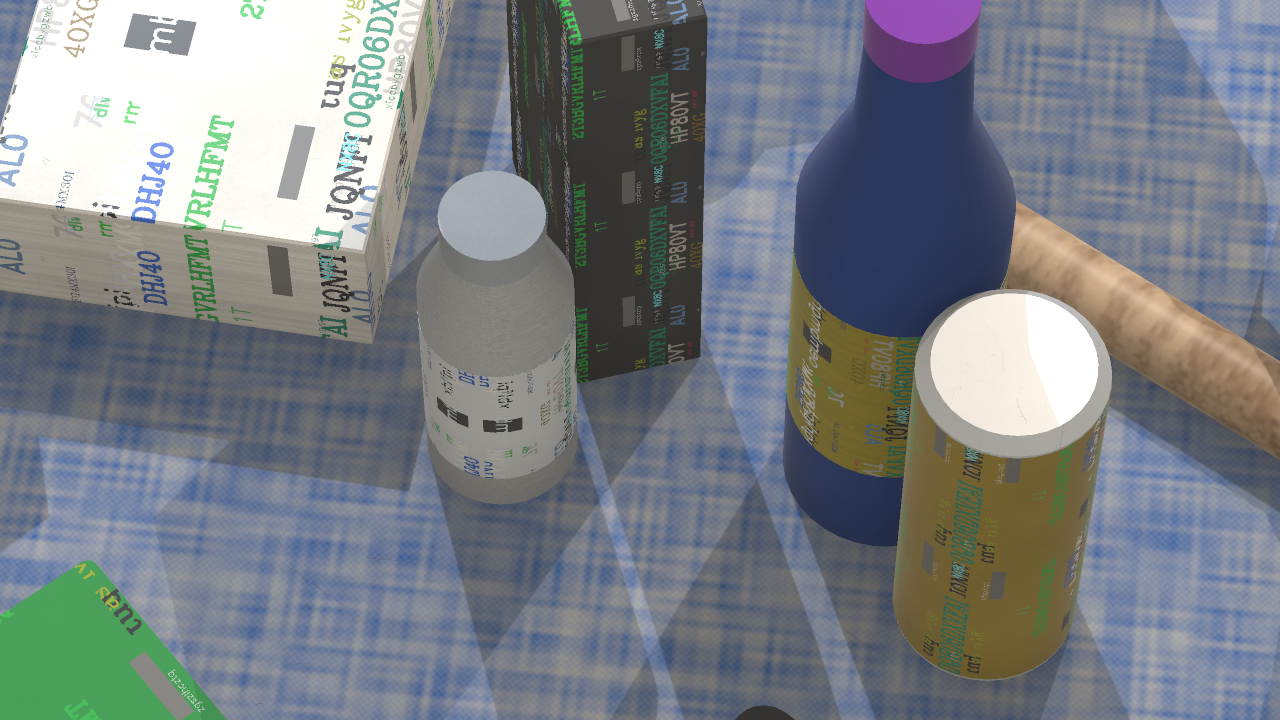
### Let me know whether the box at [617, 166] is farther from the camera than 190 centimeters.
no

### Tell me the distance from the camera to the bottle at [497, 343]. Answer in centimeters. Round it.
132

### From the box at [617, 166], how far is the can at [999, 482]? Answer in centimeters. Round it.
15

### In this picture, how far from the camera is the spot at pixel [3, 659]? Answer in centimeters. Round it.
136

